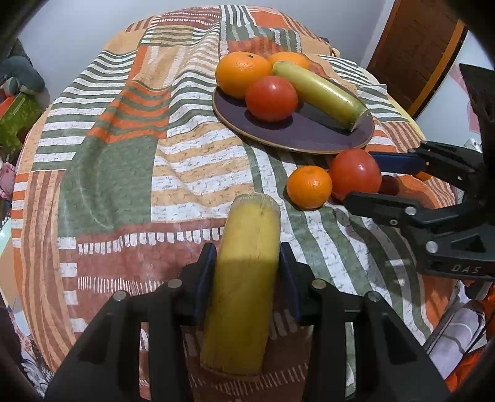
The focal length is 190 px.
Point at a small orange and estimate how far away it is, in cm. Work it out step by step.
Pixel: (308, 186)
Opposite edges: (309, 165), (309, 209)
Size in the image = 209 - 165 = 44 px
True size ≈ 3.2 cm
Depth = focal length × true size / size in the image = 190 × 3.2 / 44 = 13.8 cm
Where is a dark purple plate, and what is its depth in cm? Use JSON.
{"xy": [310, 131], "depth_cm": 18.3}
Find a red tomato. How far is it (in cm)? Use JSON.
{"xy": [272, 96], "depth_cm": 14.8}
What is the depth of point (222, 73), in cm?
17.1
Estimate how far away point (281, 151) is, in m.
0.167
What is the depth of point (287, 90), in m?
0.150
